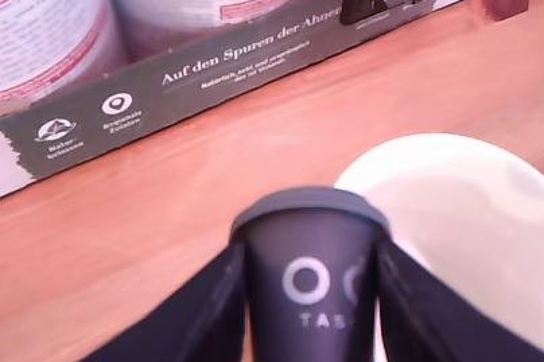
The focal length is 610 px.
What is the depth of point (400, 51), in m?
0.323
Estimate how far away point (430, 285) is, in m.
0.105
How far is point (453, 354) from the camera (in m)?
0.084
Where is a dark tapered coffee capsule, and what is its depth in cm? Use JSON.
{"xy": [309, 238], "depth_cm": 11.8}
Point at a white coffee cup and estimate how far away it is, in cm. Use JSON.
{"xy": [478, 218], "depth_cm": 21.7}
